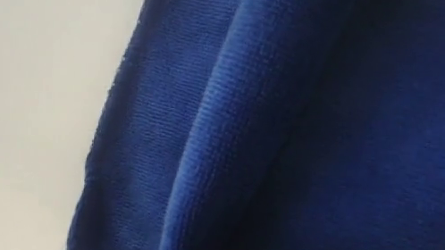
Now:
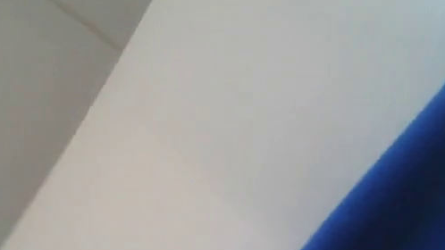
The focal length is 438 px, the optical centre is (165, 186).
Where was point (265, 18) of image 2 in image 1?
out of view
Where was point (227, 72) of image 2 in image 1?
out of view
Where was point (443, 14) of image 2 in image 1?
out of view
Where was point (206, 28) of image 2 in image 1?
out of view
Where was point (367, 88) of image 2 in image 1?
out of view
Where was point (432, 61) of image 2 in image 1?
out of view
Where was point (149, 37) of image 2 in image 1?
out of view
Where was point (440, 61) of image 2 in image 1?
out of view
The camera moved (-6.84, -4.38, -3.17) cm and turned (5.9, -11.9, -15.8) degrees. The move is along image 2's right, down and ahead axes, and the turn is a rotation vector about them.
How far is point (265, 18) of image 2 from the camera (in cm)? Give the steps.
In image 1: out of view, so can't triangulate
Estimated depth ≈ 30.2 cm
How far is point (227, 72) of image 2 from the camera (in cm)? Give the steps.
In image 1: out of view, so can't triangulate
Estimated depth ≈ 30.9 cm
